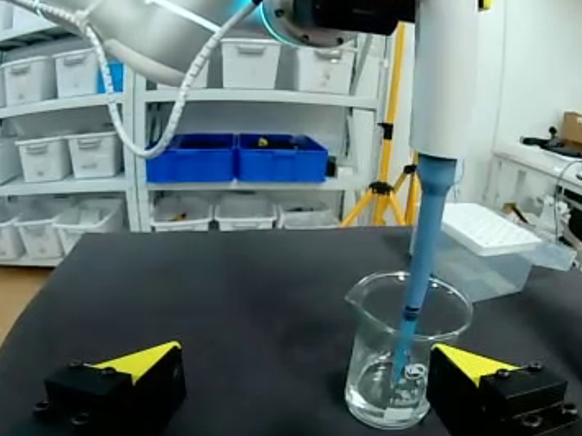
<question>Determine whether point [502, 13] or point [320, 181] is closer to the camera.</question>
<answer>point [320, 181]</answer>
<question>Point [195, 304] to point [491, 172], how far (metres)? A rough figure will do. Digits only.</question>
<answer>2.6</answer>
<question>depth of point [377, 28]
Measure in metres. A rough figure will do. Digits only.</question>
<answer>0.2</answer>
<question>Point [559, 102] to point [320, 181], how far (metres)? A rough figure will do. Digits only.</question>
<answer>2.5</answer>
